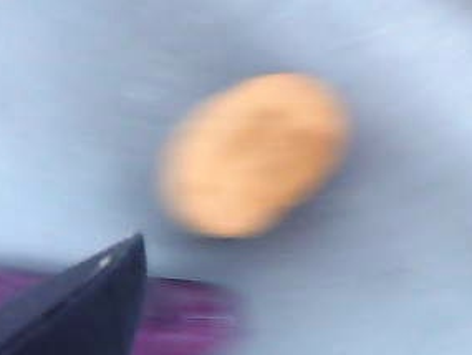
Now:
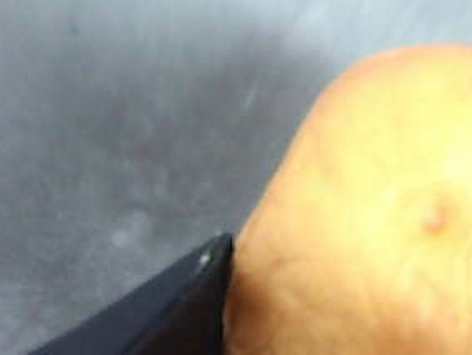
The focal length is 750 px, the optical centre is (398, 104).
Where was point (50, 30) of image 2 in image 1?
out of view
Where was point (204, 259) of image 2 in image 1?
on the gripper
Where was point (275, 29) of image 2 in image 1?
out of view
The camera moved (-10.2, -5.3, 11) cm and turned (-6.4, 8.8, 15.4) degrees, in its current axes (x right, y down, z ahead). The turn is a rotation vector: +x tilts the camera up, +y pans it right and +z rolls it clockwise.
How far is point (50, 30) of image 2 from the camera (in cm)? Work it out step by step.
Match in image 1: out of view, so can't triangulate
Estimated depth ≈ 31.9 cm
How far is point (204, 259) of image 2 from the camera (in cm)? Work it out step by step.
Match in image 1: it moves with the camera, so can't triangulate
Estimated depth ≈ 11.8 cm
